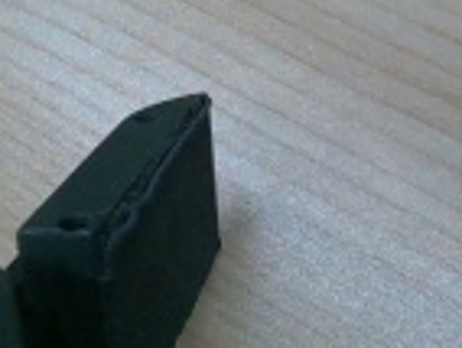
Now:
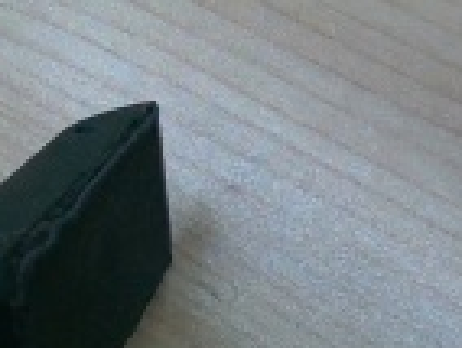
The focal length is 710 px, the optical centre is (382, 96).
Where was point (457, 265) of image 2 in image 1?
[404, 237]
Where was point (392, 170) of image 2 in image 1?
[345, 148]
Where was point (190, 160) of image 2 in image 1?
hidden
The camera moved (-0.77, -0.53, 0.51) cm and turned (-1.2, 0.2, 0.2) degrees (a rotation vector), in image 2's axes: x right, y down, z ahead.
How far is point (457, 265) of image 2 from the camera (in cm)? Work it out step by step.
In image 1: (404, 237)
Lens distortion: small
Corrected for the turn = (404, 237) rotated by (1.2, -0.2, -0.2) degrees = (402, 222)
Parallax in x = 402 - 457 = -55 px
Pixels from centre = 402 - 382 = 20 px
Depth = (focal length * move right - pixels from centre * move ahead) / parallax = (710 * (-0.77) - 20 * 0.51) / (-55) = (-546.7 - 10.2) / (-55) = -556.9 / (-55) = 10.1 cm
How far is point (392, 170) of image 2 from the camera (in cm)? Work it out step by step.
In image 1: (345, 148)
Lens distortion: small
Corrected for the turn = (345, 148) rotated by (1.2, -0.2, -0.2) degrees = (343, 133)
Parallax in x = 343 - 392 = -49 px
Pixels from centre = 343 - 382 = -39 px
Depth = (focal length * move right - pixels from centre * move ahead) / parallax = (710 * (-0.77) - (-39) * 0.51) / (-49) = (-546.7 - (-19.89)) / (-49) = -526.81 / (-49) = 10.8 cm
